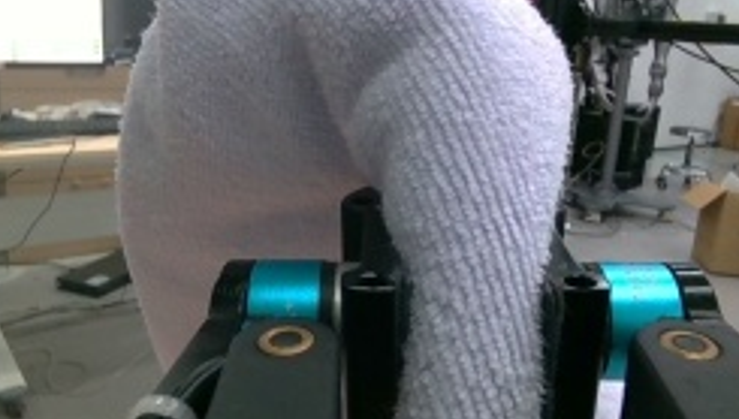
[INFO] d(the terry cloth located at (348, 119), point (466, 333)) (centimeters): 3.4
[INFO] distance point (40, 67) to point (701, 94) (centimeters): 404.9
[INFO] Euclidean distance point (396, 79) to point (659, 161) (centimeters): 472.9
